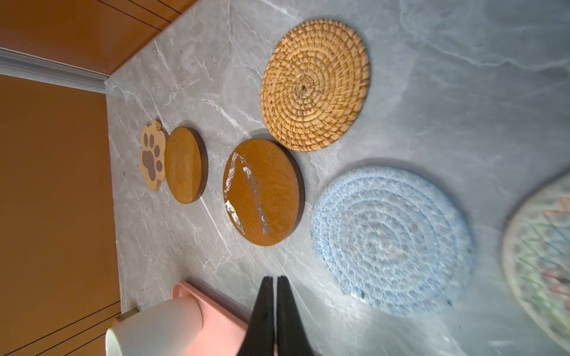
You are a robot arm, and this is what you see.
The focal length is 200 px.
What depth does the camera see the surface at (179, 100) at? 31.9 cm
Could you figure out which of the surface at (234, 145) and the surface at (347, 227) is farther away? the surface at (234, 145)
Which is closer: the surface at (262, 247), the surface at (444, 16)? the surface at (444, 16)
